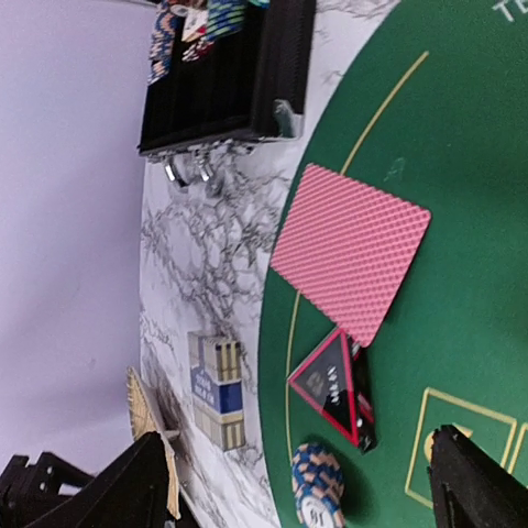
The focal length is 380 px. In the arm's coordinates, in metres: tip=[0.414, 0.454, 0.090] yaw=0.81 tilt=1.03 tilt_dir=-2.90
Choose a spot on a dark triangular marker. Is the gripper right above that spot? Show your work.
Dark triangular marker: at (331, 378)
Spot straight below the gripper: (449, 392)
Gap right in the picture: about -0.060 m
Gap up in the picture: about -0.003 m
Picture right, in the arm's axes = (cos(yaw), sin(yaw)) = (cos(0.81), sin(0.81)) = (0.689, 0.724)
Picture up, in the arm's axes = (-sin(yaw), cos(yaw)) = (-0.724, 0.689)
Move = gap right * picture right + gap up * picture up = -0.060 * (0.689, 0.724) + (-0.003) * (-0.724, 0.689) = (-0.039, -0.046) m
Goal = tip + move = (0.414, 0.454) + (-0.039, -0.046) = (0.375, 0.408) m
Length of the move = sqrt((-0.039)^2 + (-0.046)^2) = 0.060 m
Lined up (within 0.02 m)? 0.060 >= 0.02, so no
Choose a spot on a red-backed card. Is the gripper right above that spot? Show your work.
Red-backed card: at (351, 237)
Spot straight below the gripper: (449, 392)
Gap right in the picture: about -0.051 m
Gap up in the picture: about 0.065 m
Picture right, in the arm's axes = (cos(yaw), sin(yaw)) = (cos(0.81), sin(0.81)) = (0.689, 0.724)
Picture up, in the arm's axes = (-sin(yaw), cos(yaw)) = (-0.724, 0.689)
Move = gap right * picture right + gap up * picture up = -0.051 * (0.689, 0.724) + 0.065 * (-0.724, 0.689) = (-0.082, 0.008) m
Goal = tip + move = (0.414, 0.454) + (-0.082, 0.008) = (0.332, 0.462) m
Length of the move = sqrt((-0.082)^2 + 0.008^2) = 0.082 m
Lined up (within 0.02 m)? 0.082 >= 0.02, so no
